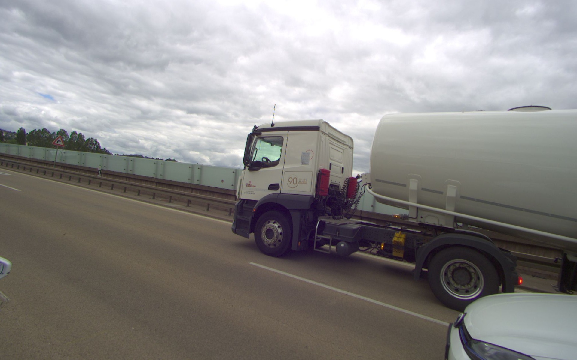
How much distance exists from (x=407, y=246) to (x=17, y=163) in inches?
1221

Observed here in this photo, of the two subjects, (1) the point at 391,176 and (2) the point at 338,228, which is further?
(2) the point at 338,228

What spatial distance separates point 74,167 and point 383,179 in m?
23.6

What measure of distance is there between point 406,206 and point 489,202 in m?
1.41

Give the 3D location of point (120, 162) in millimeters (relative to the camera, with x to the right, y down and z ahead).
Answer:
(-10735, -1592, 18806)

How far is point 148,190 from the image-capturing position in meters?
15.1

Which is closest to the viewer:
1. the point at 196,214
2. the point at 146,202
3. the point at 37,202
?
the point at 37,202

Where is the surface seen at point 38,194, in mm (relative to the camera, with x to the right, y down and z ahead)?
(-9974, 247, 11760)

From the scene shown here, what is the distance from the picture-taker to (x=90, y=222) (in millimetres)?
7581

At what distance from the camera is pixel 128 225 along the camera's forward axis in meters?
7.94

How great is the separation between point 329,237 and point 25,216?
747 centimetres

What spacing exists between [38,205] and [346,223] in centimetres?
944

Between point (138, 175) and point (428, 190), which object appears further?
point (138, 175)

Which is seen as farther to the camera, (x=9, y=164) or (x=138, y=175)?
(x=9, y=164)

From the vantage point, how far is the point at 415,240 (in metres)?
5.69

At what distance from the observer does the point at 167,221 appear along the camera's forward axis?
9.57 m

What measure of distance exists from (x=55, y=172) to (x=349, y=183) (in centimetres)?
2239

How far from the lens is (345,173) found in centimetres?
599

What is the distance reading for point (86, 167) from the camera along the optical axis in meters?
21.3

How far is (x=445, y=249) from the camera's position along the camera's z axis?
528 cm

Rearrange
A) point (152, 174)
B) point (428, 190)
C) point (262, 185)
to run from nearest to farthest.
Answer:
1. point (428, 190)
2. point (262, 185)
3. point (152, 174)

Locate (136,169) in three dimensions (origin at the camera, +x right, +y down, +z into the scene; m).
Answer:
(-9.28, -1.08, 17.97)

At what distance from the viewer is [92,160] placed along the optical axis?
67.6 feet
